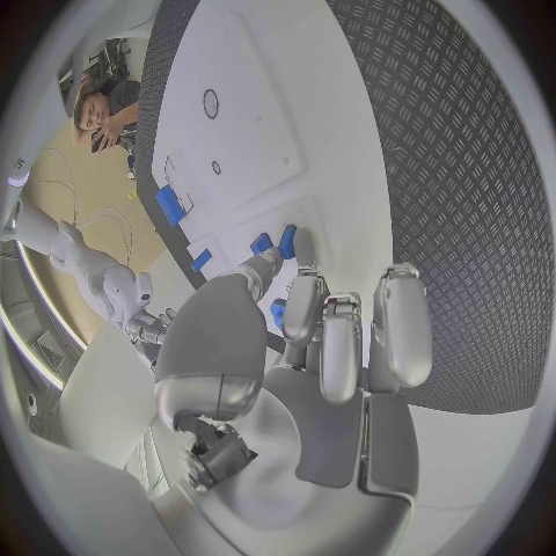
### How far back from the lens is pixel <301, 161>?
3.8 in

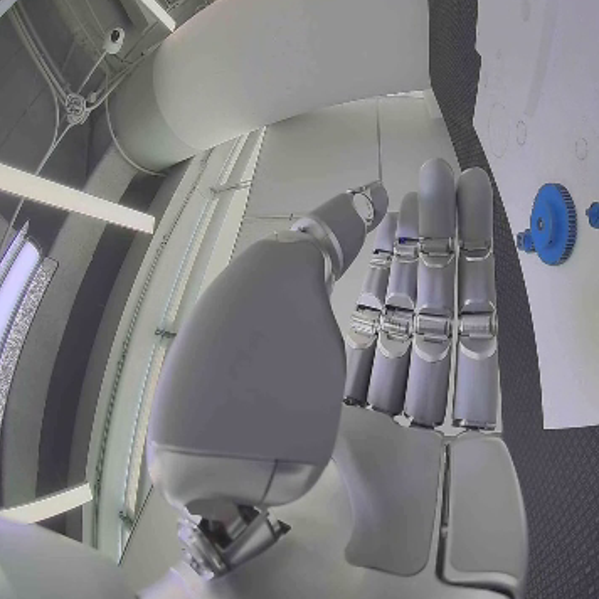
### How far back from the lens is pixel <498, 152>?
7.8 in

